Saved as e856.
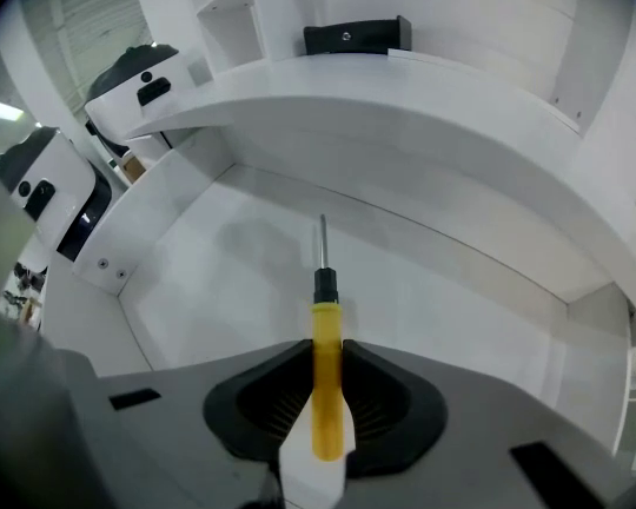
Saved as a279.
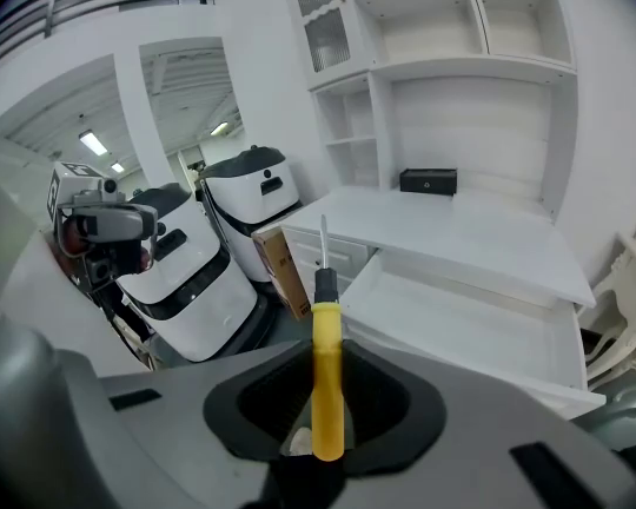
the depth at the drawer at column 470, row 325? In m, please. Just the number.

0.308

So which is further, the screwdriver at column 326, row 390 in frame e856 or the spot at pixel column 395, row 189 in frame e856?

spot at pixel column 395, row 189 in frame e856

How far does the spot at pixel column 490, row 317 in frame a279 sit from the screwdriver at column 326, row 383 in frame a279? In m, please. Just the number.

0.461

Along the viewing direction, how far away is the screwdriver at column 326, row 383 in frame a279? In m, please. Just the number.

0.095

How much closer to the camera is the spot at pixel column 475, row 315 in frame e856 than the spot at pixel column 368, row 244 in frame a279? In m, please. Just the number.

0.345

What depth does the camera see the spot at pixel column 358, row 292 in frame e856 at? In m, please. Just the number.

0.144

